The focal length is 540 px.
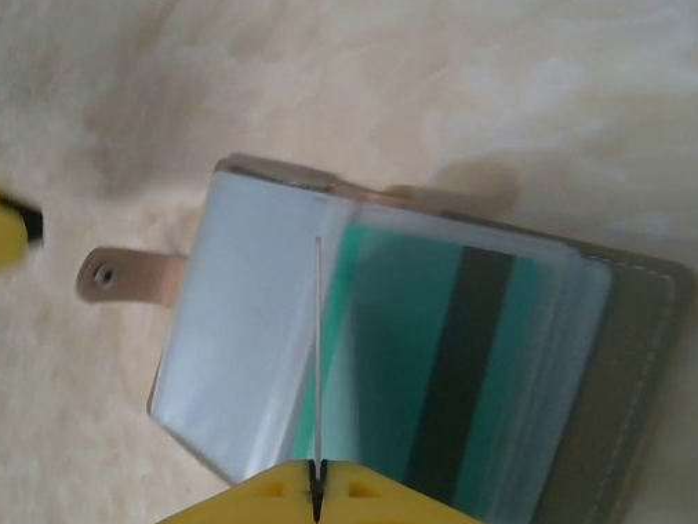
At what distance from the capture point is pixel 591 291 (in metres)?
0.11

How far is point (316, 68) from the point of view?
184mm

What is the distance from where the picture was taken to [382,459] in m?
0.13

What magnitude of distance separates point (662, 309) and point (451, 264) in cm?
4.4

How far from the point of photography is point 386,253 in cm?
14.1

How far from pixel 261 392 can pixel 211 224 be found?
0.211 ft

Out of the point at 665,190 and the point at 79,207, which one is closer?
the point at 665,190

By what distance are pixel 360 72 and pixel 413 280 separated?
74mm

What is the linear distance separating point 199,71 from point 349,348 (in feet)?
0.49

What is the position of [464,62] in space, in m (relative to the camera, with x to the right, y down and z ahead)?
(0.030, -0.053, 0.149)

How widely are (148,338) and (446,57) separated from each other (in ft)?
0.53

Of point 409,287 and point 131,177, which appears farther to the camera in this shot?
point 131,177

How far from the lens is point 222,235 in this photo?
18.9cm

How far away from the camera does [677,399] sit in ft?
0.35

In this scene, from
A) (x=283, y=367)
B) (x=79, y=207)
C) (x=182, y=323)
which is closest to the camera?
(x=283, y=367)

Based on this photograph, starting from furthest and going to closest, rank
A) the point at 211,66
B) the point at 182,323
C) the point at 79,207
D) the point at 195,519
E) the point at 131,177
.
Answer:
the point at 79,207, the point at 131,177, the point at 211,66, the point at 182,323, the point at 195,519

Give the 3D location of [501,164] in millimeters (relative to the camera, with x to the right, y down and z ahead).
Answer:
(38, -24, 138)

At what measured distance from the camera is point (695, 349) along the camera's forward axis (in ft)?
0.35

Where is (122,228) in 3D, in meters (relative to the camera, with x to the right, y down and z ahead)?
(-0.109, -0.016, 0.255)

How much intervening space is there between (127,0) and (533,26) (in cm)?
22.9

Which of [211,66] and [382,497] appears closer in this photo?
[382,497]

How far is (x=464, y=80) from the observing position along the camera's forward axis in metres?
0.15

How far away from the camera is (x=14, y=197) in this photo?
19.3 cm
